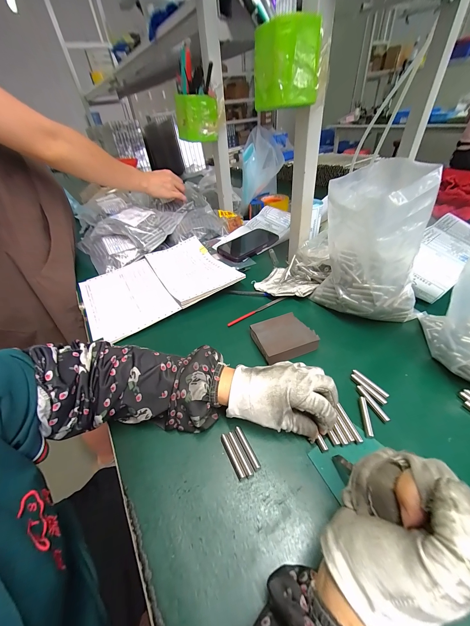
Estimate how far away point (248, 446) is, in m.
0.262
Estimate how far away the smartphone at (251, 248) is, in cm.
62.4
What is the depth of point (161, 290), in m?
0.495
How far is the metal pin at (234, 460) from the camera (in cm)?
25.9
